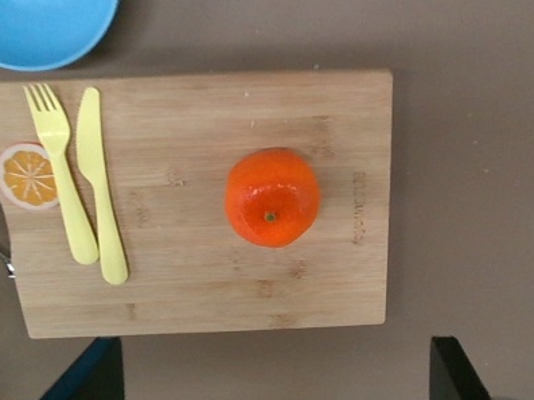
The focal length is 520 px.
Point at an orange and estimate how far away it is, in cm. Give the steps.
Pixel: (272, 186)
Edges: (272, 148), (272, 247)
Span in the image = 247 - 148 = 99 px
Real span ≈ 7.5 cm
Distance from the camera = focal length × real span / span in the image = 520 × 7.5 / 99 = 39.4 cm
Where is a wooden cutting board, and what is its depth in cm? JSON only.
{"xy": [176, 131], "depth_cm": 41.8}
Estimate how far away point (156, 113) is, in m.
0.413
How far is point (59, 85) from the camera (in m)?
0.401
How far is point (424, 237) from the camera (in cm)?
47.5
